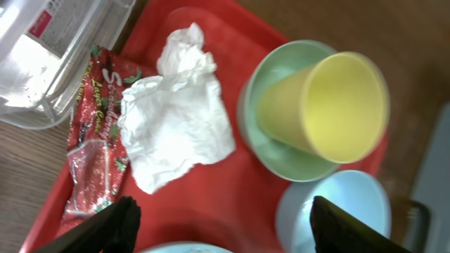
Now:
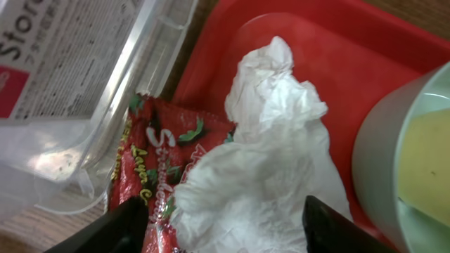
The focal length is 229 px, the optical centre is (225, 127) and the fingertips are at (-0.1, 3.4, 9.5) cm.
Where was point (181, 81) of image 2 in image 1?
[126, 45]
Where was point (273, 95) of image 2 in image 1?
[186, 57]
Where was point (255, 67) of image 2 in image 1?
[178, 41]
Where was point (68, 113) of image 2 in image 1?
[54, 48]
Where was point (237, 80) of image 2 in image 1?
[165, 48]
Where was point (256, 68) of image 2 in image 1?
[178, 41]
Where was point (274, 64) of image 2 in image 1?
[191, 40]
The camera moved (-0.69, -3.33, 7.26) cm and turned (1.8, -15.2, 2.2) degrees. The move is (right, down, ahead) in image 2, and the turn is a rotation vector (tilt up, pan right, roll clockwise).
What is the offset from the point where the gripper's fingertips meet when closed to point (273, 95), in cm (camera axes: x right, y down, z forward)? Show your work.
In image 1: (186, 57)
Lens distortion: small
Without the rotation = (186, 57) rotated by (-1.8, 15.2, -2.2) degrees = (245, 66)
Shift in y = 66 - 95 = -29 px
Pixels from centre = 66 - 127 = -61 px
Depth = (focal length · move down - pixels from centre · move ahead) / shift = (229 · (-3.33) - (-61) · 7.26) / (-29) = (-762.57 - (-442.86)) / (-29) = -319.71 / (-29) = 11.0 cm
Right of the camera = (x - centre x) · depth / focal length = (273 - 225) · 11.0 / 229 = 2.3 cm
Down from the camera = (y - centre y) · depth / focal length = (95 - 127) · 11.0 / 229 = -1.5 cm
From the fingertips = (right, down, depth) - fingertips = (2.3, -1.5, 11.0) - (-0.1, 3.4, 9.5) = (2.4, -4.9, 1.5) cm
Between the fingers? no
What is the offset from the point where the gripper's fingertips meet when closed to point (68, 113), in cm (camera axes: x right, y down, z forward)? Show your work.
In image 1: (54, 48)
Lens distortion: small
Without the rotation = (54, 48) rotated by (-1.8, 15.2, -2.2) degrees = (133, 71)
Shift in x = 133 - 68 = 65 px
Pixels from centre = 133 - 225 = -92 px
Depth = (focal length · move right - pixels from centre · move ahead) / shift = (229 · (-0.69) - (-92) · 7.26) / 65 = (-158.01 - (-667.92)) / 65 = 509.91 / 65 = 7.8 cm
Right of the camera = (x - centre x) · depth / focal length = (68 - 225) · 7.8 / 229 = -5.3 cm
Down from the camera = (y - centre y) · depth / focal length = (113 - 127) · 7.8 / 229 = -0.5 cm
From the fingertips = (right, down, depth) - fingertips = (-5.3, -0.5, 7.8) - (-0.1, 3.4, 9.5) = (-5.2, -3.9, -1.7) cm
Between the fingers? no
